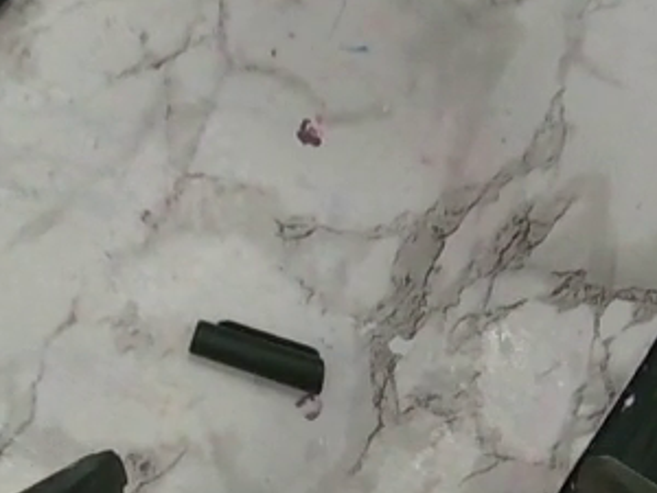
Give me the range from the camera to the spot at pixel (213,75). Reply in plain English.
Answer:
From the viewpoint of this photo, the spot at pixel (213,75) is 29.2 centimeters away.
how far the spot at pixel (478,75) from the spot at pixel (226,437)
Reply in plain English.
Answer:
Straight-line distance, the spot at pixel (478,75) to the spot at pixel (226,437): 15.5 centimeters.
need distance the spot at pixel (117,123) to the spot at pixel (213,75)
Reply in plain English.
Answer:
In the real scene, the spot at pixel (117,123) and the spot at pixel (213,75) are separated by 3.5 centimeters, point to point.
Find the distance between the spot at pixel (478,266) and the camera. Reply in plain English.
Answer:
The depth of the spot at pixel (478,266) is 29.2 centimeters.
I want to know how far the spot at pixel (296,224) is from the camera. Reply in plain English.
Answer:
From where the picture was taken, the spot at pixel (296,224) is about 28.3 centimeters away.
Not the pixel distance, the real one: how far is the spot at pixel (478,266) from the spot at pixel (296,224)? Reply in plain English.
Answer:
A straight line from the spot at pixel (478,266) to the spot at pixel (296,224) would be 6.3 centimeters long.
